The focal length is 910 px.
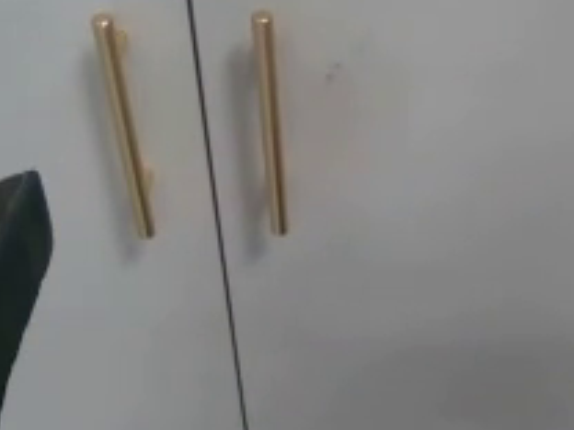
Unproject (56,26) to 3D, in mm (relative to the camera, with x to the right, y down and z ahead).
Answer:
(-113, -92, 444)

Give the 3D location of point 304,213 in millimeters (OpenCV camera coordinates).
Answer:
(10, -1, 533)

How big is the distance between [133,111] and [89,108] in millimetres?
23

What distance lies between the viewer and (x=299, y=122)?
1.596 feet

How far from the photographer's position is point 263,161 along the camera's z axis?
1.588ft

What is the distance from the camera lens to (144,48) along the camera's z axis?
454mm

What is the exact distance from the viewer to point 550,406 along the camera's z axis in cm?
66.4

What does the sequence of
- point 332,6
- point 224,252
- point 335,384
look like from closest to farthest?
point 332,6
point 224,252
point 335,384

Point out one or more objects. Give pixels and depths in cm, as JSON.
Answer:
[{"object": "cabinet doors", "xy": [216, 285], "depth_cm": 57.1}]

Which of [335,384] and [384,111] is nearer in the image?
[384,111]

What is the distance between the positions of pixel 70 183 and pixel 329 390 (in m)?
0.249

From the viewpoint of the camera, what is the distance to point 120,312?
0.586 m

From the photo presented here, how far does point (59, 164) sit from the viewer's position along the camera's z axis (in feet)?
1.650

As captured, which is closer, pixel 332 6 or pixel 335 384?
pixel 332 6

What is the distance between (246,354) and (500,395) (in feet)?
0.631

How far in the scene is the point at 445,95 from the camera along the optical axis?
47.6 centimetres

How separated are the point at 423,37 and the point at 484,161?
92 millimetres

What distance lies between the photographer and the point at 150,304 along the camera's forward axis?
58.2cm
